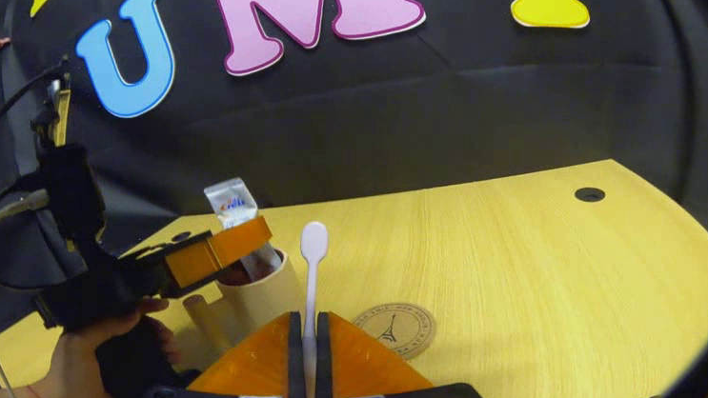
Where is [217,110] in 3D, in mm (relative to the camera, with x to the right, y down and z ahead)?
(-254, -190, 517)

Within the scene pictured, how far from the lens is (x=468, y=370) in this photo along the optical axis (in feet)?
0.62

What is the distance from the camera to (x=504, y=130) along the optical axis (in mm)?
465

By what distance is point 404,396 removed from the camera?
0.236 ft

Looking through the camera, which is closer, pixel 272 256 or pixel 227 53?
pixel 272 256

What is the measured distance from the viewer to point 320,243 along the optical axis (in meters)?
0.16

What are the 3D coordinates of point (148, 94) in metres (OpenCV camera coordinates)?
(-0.421, -0.247, 0.496)

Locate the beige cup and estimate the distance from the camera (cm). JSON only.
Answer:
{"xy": [262, 291], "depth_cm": 23.3}

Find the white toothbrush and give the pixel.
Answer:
(313, 272)

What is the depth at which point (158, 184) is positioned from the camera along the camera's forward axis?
2.123 ft

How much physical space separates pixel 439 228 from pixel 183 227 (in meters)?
0.55

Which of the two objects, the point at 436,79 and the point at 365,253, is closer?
the point at 365,253

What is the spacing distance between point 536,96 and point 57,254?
1.34m

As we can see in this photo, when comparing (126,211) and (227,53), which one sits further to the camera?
(126,211)

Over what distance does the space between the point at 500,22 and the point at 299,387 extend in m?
0.54

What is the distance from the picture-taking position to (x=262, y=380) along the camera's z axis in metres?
0.09

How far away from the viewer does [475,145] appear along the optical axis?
1.612 feet

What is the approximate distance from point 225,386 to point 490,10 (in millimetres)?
552

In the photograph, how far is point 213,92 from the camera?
49.5 centimetres

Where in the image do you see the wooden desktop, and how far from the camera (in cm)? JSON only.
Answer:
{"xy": [543, 287], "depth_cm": 24.7}

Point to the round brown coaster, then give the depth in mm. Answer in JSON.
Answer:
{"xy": [395, 327], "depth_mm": 258}
